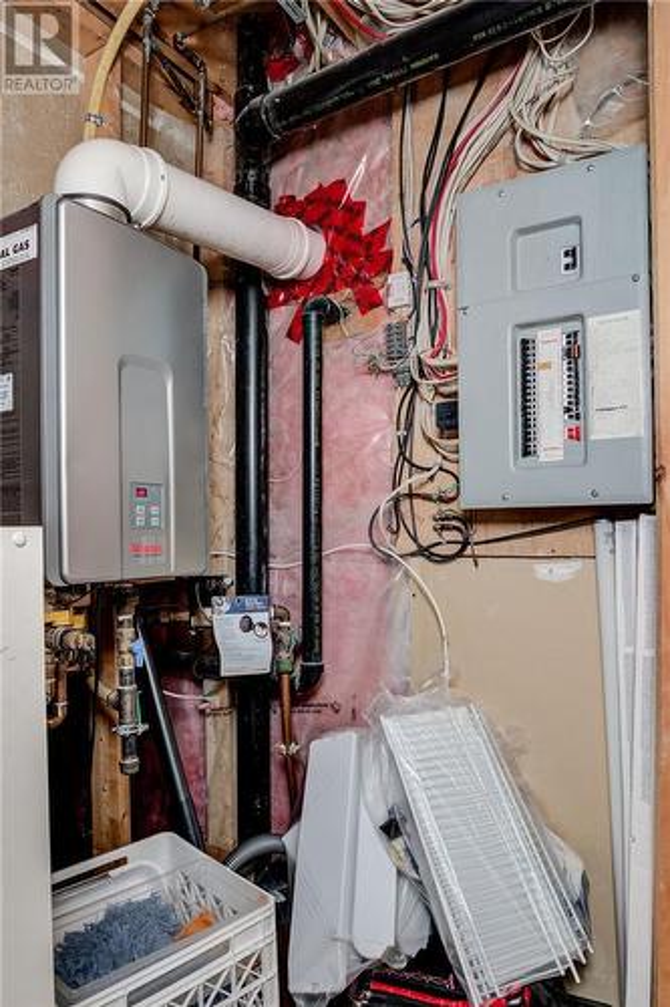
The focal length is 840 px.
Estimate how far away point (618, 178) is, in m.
1.333
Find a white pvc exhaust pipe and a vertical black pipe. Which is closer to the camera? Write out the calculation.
White pvc exhaust pipe: pixel (190, 208), depth ≈ 152.6 cm
Vertical black pipe: pixel (254, 450), depth ≈ 179.4 cm
Comparison: 152.6 < 179.4
Answer: white pvc exhaust pipe
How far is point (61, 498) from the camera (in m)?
1.276
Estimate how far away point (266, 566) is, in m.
1.797
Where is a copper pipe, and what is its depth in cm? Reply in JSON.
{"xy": [198, 107], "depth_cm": 183.5}
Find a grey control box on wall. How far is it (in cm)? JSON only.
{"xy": [558, 337], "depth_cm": 139.2}
